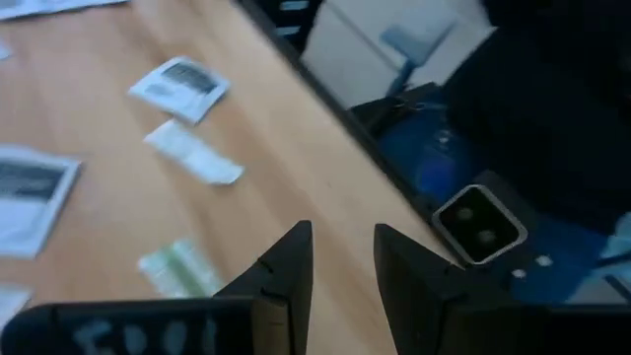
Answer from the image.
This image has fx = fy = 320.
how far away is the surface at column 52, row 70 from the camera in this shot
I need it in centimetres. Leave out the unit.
20.0

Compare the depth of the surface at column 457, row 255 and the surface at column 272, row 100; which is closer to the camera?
surface at column 457, row 255

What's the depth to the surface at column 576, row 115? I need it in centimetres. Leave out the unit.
47.3

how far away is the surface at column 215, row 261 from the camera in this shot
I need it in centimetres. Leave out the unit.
16.4

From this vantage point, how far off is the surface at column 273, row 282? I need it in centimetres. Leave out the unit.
6.5

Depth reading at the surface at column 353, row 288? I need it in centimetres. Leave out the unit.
18.2

